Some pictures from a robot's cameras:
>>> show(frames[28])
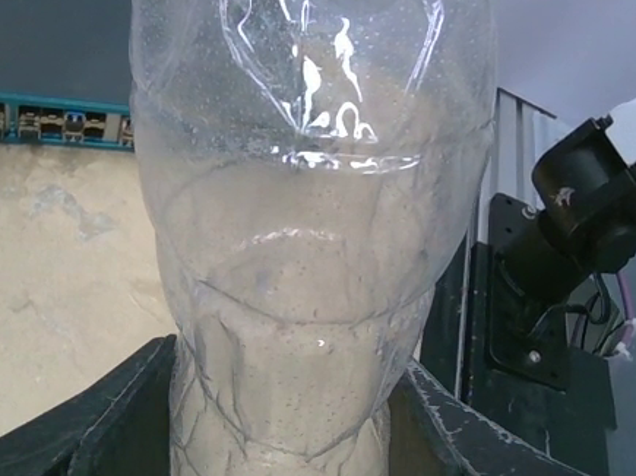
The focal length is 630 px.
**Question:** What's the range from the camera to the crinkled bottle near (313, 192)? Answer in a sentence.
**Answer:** From the look of it, the crinkled bottle near (313, 192) is 8.1 cm from the camera.

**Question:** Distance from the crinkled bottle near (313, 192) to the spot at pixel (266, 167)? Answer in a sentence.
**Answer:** As the crow flies, the spot at pixel (266, 167) to the crinkled bottle near (313, 192) is 0.7 cm.

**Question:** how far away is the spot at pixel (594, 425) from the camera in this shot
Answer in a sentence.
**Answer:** From the viewpoint of this photo, the spot at pixel (594, 425) is 46.8 cm away.

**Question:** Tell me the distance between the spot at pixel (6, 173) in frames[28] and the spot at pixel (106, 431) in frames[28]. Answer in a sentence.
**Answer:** The Euclidean distance from the spot at pixel (6, 173) in frames[28] to the spot at pixel (106, 431) in frames[28] measures 39.1 cm.

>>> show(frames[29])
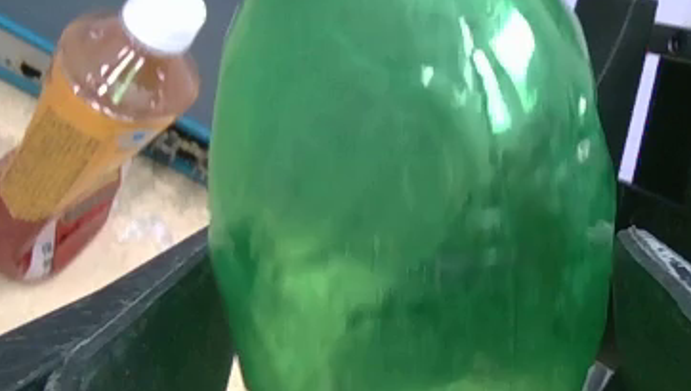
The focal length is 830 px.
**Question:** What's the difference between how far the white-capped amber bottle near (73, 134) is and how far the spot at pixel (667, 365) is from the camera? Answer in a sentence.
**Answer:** The white-capped amber bottle near (73, 134) sits deeper in the scene than the spot at pixel (667, 365), by 26.9 cm.

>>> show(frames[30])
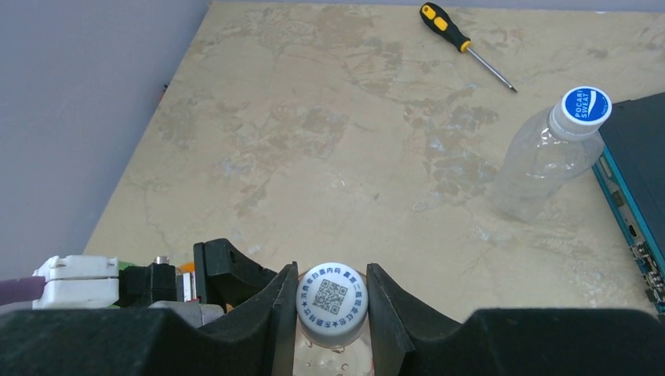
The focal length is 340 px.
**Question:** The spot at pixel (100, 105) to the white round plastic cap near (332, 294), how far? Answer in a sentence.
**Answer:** The segment joining the spot at pixel (100, 105) and the white round plastic cap near (332, 294) has a length of 65.0 cm.

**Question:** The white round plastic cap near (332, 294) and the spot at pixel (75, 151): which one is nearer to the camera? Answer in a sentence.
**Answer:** Comparing how far the white round plastic cap near (332, 294) and the spot at pixel (75, 151) are from the camera, the nearer is the white round plastic cap near (332, 294).

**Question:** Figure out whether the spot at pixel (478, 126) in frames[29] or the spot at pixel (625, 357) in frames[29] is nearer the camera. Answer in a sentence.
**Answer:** The nearer to the camera, of the spot at pixel (625, 357) in frames[29] and the spot at pixel (478, 126) in frames[29], is the spot at pixel (478, 126) in frames[29].

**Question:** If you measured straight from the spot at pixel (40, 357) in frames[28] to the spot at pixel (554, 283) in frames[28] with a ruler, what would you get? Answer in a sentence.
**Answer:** As the crow flies, the spot at pixel (40, 357) in frames[28] to the spot at pixel (554, 283) in frames[28] is 37.7 cm.

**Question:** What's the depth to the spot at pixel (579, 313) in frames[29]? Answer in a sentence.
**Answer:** Relative to the camera, the spot at pixel (579, 313) in frames[29] sits at a depth of 11.9 cm.

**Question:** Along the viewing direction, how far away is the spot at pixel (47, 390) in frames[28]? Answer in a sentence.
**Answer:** The image puts the spot at pixel (47, 390) in frames[28] at a depth of 34.5 cm.

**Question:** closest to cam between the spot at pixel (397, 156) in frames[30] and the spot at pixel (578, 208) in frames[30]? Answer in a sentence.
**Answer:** Measured from the camera, the closer of the spot at pixel (397, 156) in frames[30] and the spot at pixel (578, 208) in frames[30] is the spot at pixel (578, 208) in frames[30].

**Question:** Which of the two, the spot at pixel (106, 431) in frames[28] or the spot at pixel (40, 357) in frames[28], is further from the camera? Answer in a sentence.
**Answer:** As for the spot at pixel (106, 431) in frames[28] and the spot at pixel (40, 357) in frames[28], the farther away is the spot at pixel (40, 357) in frames[28].

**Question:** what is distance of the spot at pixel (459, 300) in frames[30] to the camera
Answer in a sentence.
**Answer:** Along the camera's viewing axis, the spot at pixel (459, 300) in frames[30] is 39.6 cm out.

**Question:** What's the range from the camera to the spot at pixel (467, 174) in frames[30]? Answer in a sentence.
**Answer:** Measured from the camera, the spot at pixel (467, 174) in frames[30] is 44.1 cm away.

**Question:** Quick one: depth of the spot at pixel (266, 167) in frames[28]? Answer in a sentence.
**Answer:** The estimated depth of the spot at pixel (266, 167) in frames[28] from the camera is 8.1 cm.

